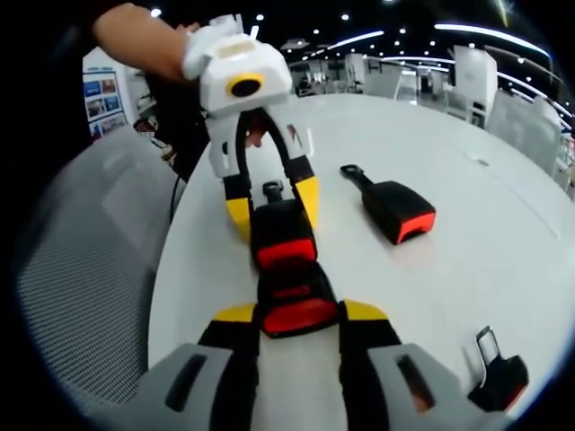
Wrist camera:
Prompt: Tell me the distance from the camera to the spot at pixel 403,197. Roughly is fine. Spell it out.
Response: sixteen centimetres

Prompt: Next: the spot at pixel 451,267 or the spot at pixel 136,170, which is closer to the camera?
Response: the spot at pixel 451,267

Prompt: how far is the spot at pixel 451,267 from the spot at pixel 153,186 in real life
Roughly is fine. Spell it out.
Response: forty-two centimetres

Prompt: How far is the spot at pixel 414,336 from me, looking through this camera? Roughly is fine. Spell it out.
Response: nine centimetres

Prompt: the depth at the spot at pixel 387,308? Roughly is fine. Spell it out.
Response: twelve centimetres

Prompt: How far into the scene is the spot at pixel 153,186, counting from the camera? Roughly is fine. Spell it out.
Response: twenty-six centimetres

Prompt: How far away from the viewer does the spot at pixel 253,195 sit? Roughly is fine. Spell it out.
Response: twenty-six centimetres

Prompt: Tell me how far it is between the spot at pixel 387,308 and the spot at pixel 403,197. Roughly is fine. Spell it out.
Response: ten centimetres

